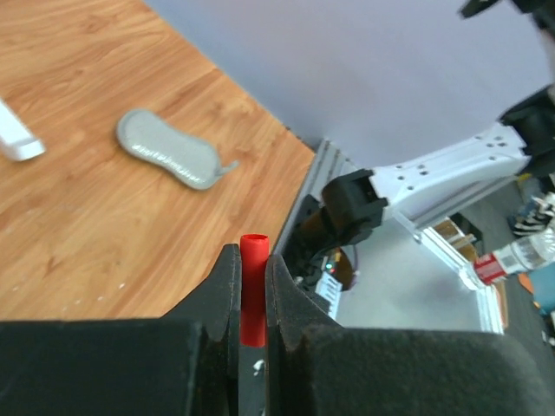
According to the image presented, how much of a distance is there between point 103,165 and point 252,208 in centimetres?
22.3

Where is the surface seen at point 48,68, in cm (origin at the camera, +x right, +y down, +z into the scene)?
(-30.3, -18.4, 47.4)

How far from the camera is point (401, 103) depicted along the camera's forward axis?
0.760 metres

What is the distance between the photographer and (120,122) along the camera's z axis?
18.92 inches

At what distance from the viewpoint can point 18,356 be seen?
0.030 m

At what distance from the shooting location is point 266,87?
2.663ft

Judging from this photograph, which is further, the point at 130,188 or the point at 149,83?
the point at 149,83

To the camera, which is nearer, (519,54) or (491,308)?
(519,54)

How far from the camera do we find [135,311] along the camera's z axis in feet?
1.250

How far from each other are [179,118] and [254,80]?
0.931 feet

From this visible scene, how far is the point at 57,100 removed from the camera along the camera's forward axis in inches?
17.94

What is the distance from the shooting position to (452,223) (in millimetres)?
1966

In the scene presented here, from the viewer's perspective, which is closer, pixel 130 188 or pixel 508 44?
pixel 130 188

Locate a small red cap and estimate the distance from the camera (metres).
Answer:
[254, 299], 0.125 metres

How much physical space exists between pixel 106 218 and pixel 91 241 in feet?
0.111

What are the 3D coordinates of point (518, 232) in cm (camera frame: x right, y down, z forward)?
(253.6, 26.2, 407.0)

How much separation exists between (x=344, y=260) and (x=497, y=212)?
4.086 m

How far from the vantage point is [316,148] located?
840mm
